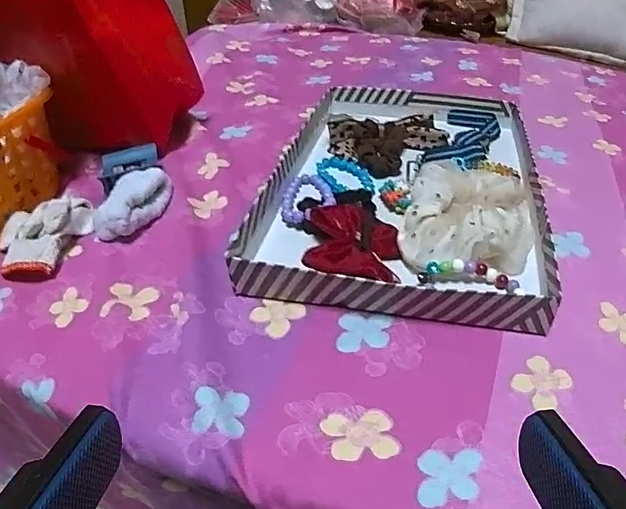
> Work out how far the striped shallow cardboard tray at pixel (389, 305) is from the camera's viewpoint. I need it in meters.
0.311
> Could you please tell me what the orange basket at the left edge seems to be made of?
The orange basket seems to be made of plastic.
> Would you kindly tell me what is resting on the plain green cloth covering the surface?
The cloth is actually pink and purple with a flower pattern rather than plain green, and a striped box of hair accessories and bracelets is among the things resting on it.
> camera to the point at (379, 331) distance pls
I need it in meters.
0.311
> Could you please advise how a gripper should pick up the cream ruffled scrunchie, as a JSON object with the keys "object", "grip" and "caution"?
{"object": "cream ruffled scrunchie", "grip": "pinch a gathered fold gently from above", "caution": "lift slowly so the thin fabric does not snag on nearby accessories"}
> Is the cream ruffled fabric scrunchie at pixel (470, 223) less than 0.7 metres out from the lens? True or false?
true
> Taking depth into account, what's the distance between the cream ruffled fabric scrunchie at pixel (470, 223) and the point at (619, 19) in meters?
0.966
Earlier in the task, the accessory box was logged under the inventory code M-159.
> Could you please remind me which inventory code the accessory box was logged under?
The accessory box was logged under the inventory code M-159.
